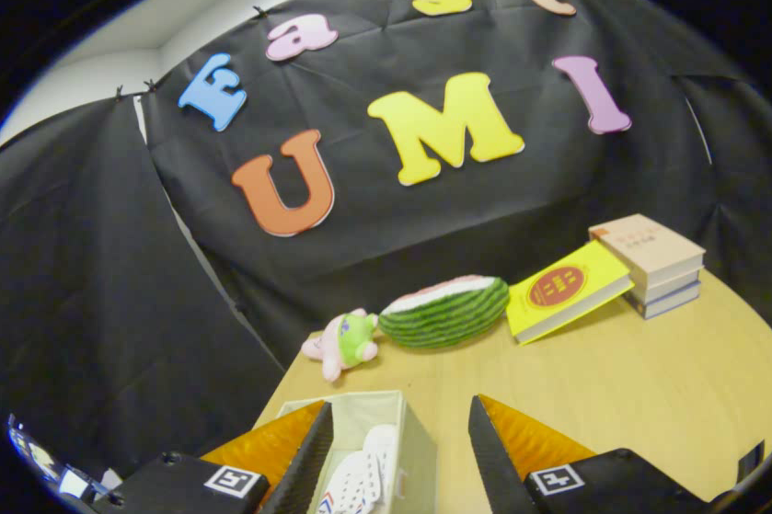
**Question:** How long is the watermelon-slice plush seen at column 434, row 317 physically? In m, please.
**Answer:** That's around 0.286 m.

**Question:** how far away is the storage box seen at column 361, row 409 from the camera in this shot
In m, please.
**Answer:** I'd say 0.367 m.

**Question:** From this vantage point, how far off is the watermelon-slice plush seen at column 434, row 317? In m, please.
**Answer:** Estimated at 0.589 m.

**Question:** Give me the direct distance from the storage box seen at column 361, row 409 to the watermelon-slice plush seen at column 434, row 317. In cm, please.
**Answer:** Roughly 28.0 cm.

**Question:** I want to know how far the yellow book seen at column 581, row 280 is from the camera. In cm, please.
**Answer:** Around 52.4 cm.

